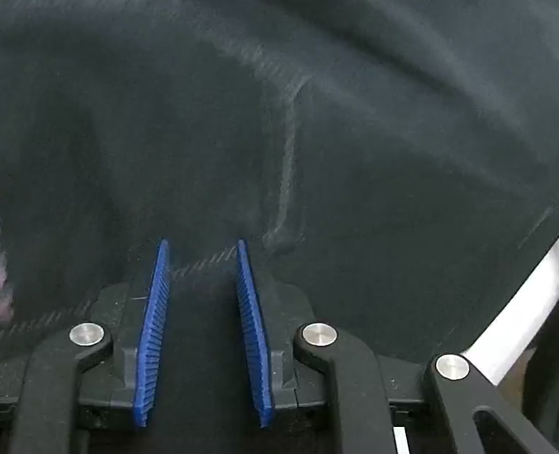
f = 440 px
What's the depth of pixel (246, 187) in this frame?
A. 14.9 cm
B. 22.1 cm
A.
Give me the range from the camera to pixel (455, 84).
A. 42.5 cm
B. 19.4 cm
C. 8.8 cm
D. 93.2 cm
B.
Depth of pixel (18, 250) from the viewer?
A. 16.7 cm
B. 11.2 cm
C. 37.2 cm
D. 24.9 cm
B.
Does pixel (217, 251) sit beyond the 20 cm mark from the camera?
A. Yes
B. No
B.
